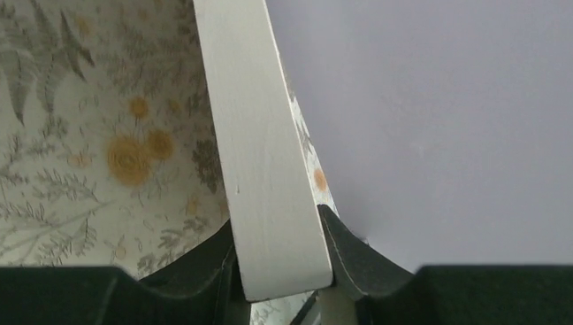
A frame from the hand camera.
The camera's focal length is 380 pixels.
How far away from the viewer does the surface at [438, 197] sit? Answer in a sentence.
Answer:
From the viewpoint of this photo, the surface at [438, 197] is 66.2 cm away.
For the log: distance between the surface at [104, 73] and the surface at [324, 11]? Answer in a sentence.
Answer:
The direct distance between the surface at [104, 73] and the surface at [324, 11] works out to 44.3 cm.
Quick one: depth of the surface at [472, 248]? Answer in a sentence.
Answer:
The depth of the surface at [472, 248] is 65.8 cm.
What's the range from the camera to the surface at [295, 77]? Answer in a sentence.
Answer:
The surface at [295, 77] is at a depth of 71.4 cm.
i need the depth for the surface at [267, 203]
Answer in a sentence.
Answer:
Looking through the camera, the surface at [267, 203] is about 8.8 cm away.
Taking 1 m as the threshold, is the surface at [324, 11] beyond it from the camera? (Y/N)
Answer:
N
